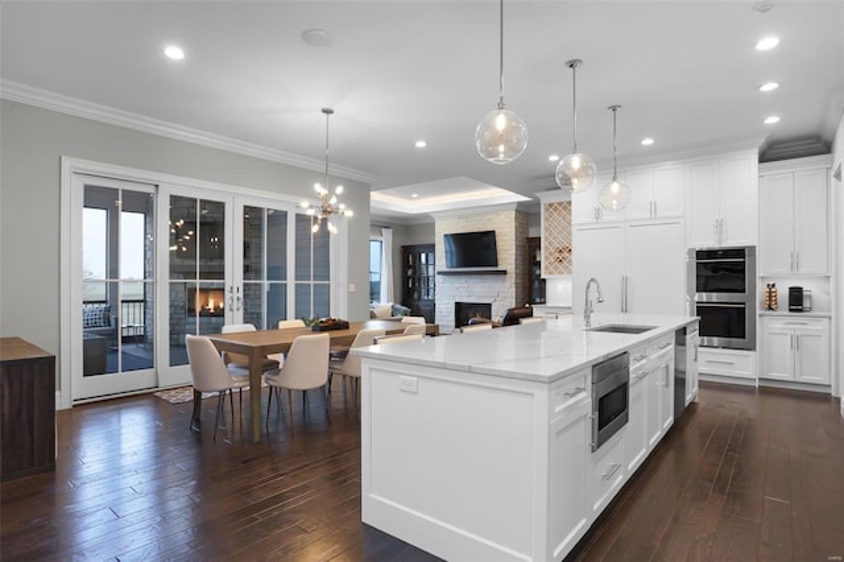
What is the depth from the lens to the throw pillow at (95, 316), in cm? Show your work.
Edges: (83, 316), (110, 316)
Physical size parallel to the image plane ≈ 27.0 cm
Size in the image = 110 - 83 = 27 px
Focal length ≈ 460 px
Depth = focal length · physical size / size in the image = 460 · 27.0 / 27 = 460.0 cm
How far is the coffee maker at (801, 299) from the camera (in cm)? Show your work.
Edges: (799, 286), (799, 312)
Physical size parallel to the image plane ≈ 30.6 cm
Size in the image = 312 - 286 = 26 px
Depth = focal length · physical size / size in the image = 460 · 30.6 / 26 = 541.4 cm
